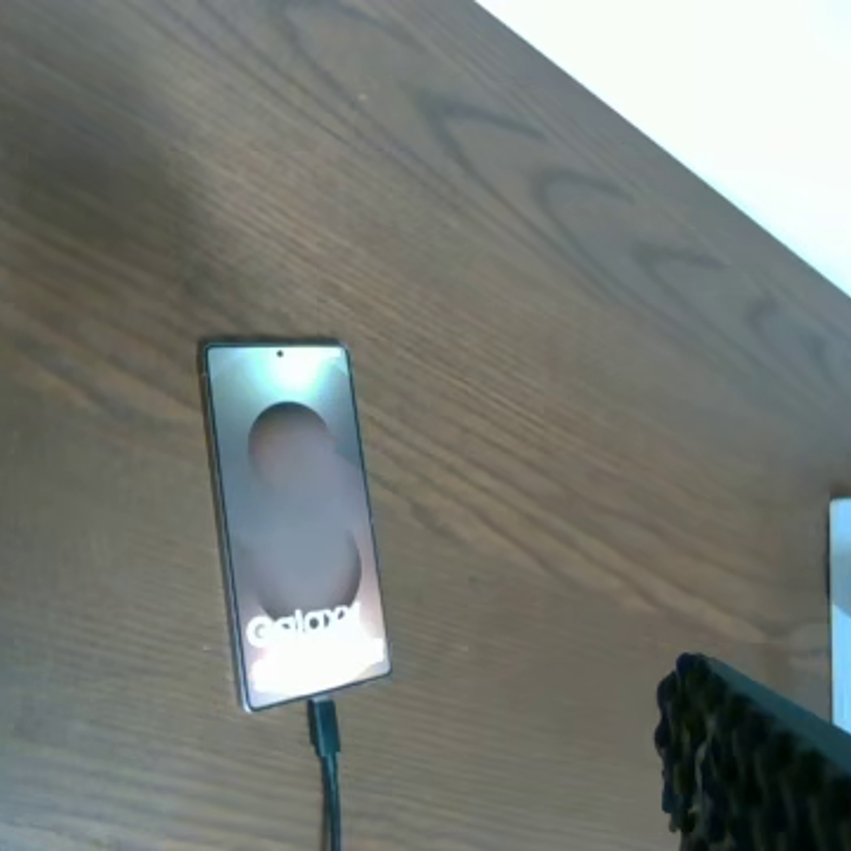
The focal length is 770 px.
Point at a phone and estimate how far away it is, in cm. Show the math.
Position in the image: (277, 386)
Endpoints: (275, 340), (316, 692)
Span in pixels = sqrt((316 - 275)^2 + (692 - 340)^2) = 354 px
Real span ≈ 16.2 cm
Depth = focal length * real span / span in pixels = 770 * 16.2 / 354 = 35.2 cm
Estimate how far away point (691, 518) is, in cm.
52.0
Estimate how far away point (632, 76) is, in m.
0.535
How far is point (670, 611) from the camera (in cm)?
49.1
